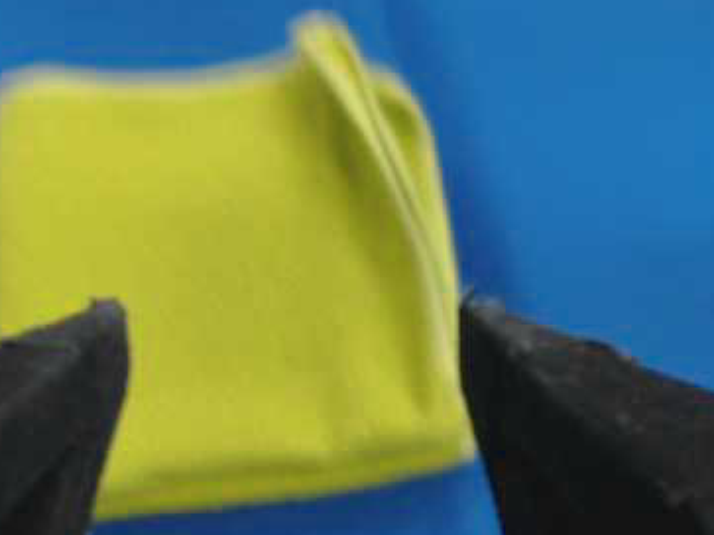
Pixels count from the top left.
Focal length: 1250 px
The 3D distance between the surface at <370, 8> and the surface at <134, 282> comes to 135 millimeters.
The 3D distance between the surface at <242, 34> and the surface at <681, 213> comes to 160 millimeters.
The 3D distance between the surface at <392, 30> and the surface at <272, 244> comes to 100 millimeters.
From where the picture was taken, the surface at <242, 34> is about 437 millimeters away.
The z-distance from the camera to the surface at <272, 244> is 380 millimeters.
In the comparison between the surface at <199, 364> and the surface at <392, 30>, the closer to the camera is the surface at <199, 364>.
